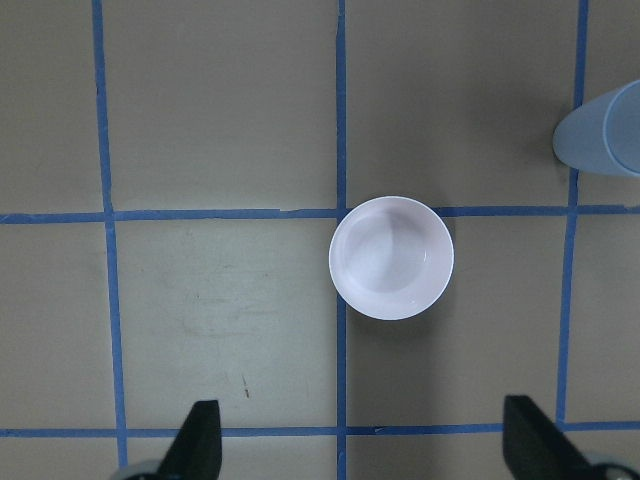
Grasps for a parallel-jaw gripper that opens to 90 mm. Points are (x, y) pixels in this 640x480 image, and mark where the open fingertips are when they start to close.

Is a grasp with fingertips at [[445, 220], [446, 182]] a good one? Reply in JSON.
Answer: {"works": false, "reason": "finger_hits_object"}

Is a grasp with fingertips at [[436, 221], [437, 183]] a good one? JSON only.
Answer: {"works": false, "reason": "finger_hits_object"}

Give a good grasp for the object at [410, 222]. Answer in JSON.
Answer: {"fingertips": [[410, 261], [458, 278]]}

